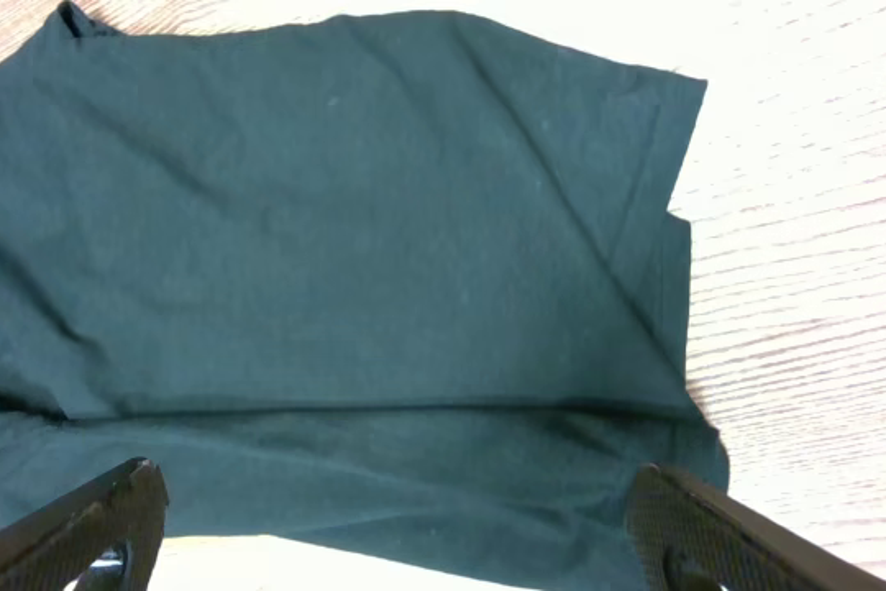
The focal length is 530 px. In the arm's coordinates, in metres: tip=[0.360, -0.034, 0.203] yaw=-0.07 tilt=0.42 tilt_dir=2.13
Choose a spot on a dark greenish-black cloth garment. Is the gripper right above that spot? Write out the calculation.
Dark greenish-black cloth garment: at (281, 256)
Going straight down, the gripper lands at: (493, 321)
Gap right in the image ~ -0.132 m
Gap up in the image ~ 0.034 m
Image right, in the arm's axes = (cos(yaw), sin(yaw)) = (cos(-0.07), sin(-0.07)) = (0.998, -0.070)
Image up, in the arm's axes = (-sin(yaw), cos(yaw)) = (0.070, 0.998)
Move = gap right * image right + gap up * image up = -0.132 * (0.998, -0.070) + 0.034 * (0.070, 0.998) = (-0.129, 0.043) m
New position = tip + move = (0.360, -0.034) + (-0.129, 0.043) = (0.231, 0.009) m
Distance to move = sqrt((-0.129)**2 + 0.043**2) = 0.136 m
Lined up (within 0.02 m)? 0.136 >= 0.02, so no
